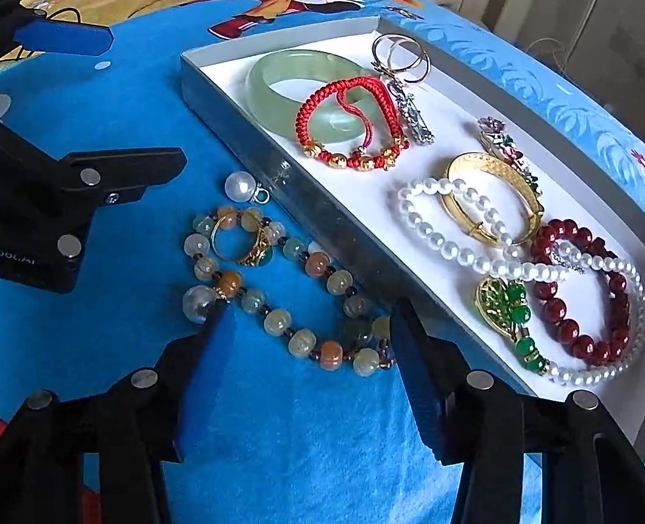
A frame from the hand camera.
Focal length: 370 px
**Question:** Roughly how far is pixel (321, 490) from pixel (197, 448) in the actual scene, in centimetres? A rough figure will do.
**Answer:** 4 centimeters

**Question:** What's the z-distance of pixel (369, 78) from the camera, in centimetres? A rough figure will do.
**Answer:** 16 centimeters

**Question:** Is it the case that pixel (321, 490) is closer to the camera than pixel (95, 54)?
**Answer:** Yes

